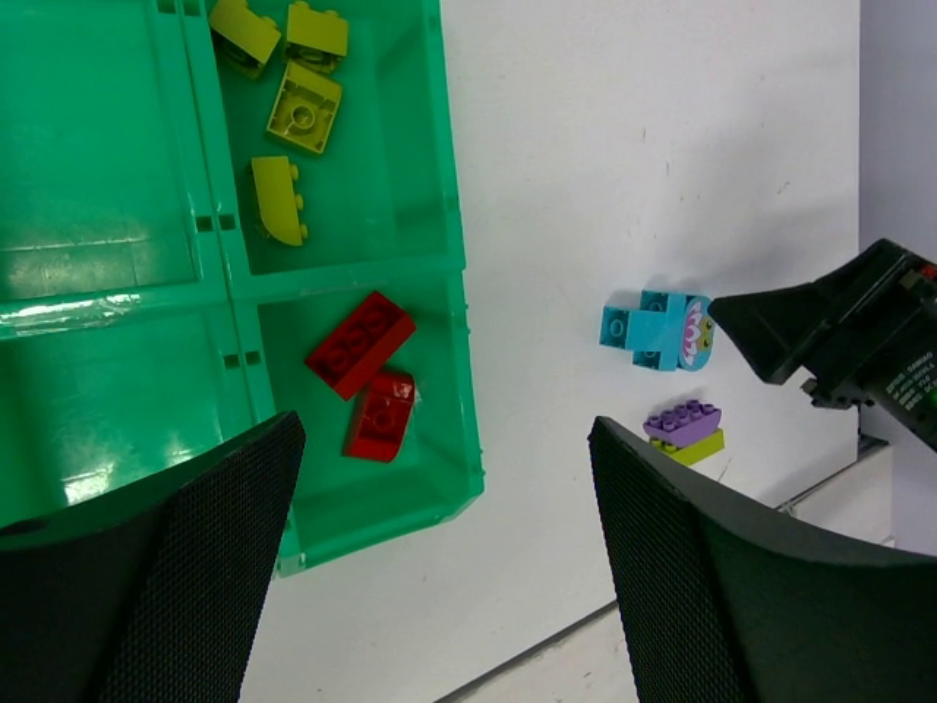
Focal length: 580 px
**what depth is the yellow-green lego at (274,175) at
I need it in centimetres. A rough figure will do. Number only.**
30

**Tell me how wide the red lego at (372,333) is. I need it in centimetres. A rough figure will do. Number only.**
4

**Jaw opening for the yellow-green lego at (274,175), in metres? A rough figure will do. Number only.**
0.02

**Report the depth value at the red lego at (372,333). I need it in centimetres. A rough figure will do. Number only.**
35

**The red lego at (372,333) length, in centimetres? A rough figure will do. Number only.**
6

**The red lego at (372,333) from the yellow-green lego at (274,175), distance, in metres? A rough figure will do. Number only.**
0.11

